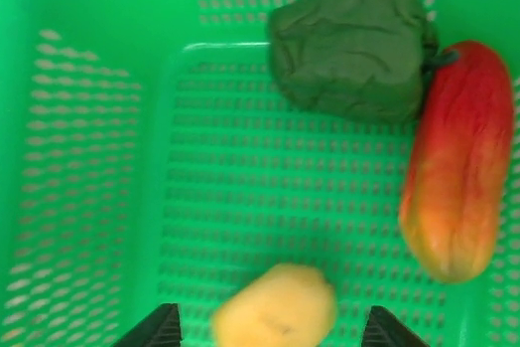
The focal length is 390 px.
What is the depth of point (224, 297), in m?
0.24
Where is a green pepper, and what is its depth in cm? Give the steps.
Location: (351, 47)
Edge pixels: (269, 57), (437, 46)
Span in pixels = sqrt((437 - 269)^2 + (57 - 46)^2) = 168 px
Physical span ≈ 8.2 cm
Distance from the camera = focal length * physical span / span in pixels = 390 * 8.2 / 168 = 19.0 cm
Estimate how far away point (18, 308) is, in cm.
16.9
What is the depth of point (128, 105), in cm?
23.1
